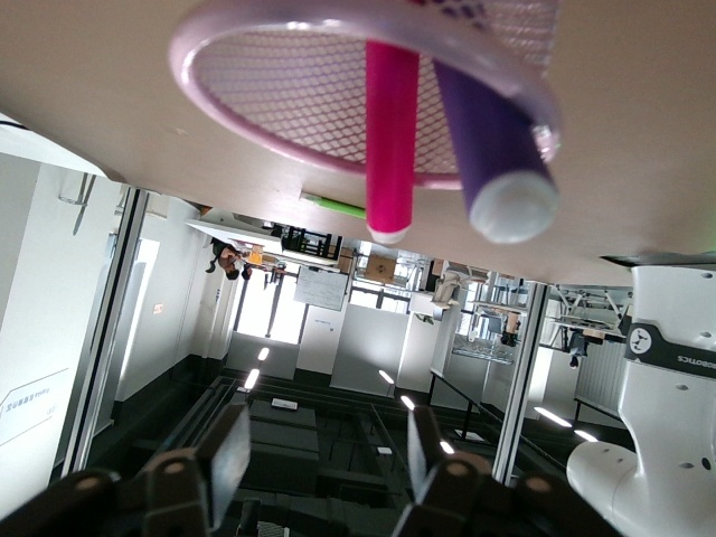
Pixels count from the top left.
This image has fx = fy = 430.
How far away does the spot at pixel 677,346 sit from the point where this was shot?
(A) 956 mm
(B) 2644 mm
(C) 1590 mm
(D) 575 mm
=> D
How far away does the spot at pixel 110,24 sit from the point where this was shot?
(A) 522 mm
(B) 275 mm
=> B
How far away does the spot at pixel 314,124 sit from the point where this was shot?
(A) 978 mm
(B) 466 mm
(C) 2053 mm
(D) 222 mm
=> D
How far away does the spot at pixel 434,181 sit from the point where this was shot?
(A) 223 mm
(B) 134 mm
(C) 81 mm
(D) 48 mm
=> A
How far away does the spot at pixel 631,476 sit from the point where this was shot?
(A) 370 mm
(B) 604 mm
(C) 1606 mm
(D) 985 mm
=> B
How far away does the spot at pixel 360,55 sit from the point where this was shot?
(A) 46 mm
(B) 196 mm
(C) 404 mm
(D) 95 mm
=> B
